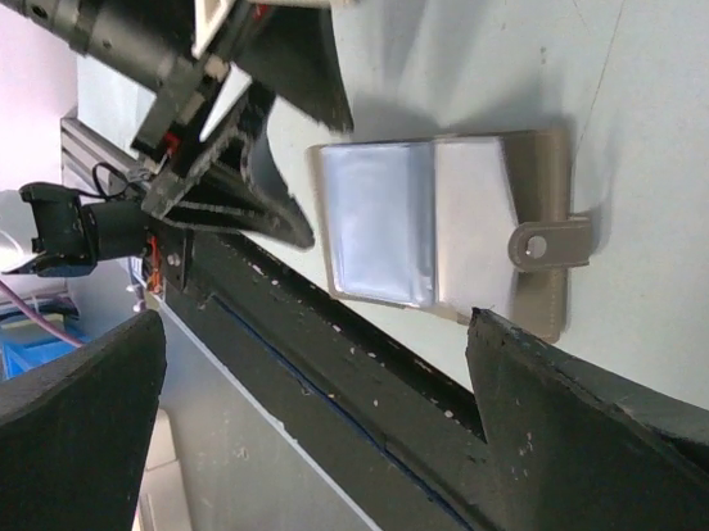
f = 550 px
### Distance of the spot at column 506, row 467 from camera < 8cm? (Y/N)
N

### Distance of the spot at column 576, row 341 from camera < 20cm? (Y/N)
N

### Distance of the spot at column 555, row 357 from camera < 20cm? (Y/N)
Y

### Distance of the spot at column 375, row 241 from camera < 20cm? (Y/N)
N

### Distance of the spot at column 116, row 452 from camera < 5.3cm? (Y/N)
N

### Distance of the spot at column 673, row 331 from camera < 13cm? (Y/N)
N

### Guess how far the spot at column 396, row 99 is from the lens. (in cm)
32.7cm

